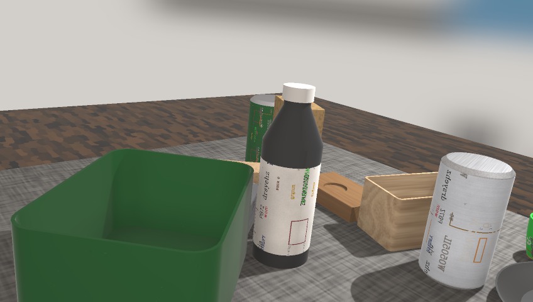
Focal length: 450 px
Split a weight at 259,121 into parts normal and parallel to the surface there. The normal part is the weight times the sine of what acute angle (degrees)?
Approx. 0°
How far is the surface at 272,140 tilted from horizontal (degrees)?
Approx. 65°
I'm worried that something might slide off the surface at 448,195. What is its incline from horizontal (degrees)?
Approx. 90°
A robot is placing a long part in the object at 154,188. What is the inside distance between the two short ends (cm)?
Approx. 17.8 cm
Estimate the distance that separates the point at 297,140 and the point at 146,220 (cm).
Approx. 19.7 cm
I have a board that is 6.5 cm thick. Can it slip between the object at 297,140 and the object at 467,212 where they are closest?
Yes
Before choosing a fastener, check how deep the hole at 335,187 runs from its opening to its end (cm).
Approx. 0.3 cm
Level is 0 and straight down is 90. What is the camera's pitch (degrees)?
Approx. 18°
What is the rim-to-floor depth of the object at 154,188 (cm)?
Approx. 8.8 cm
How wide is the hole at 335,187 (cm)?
Approx. 3.3 cm
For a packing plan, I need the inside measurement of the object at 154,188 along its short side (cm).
Approx. 14.2 cm
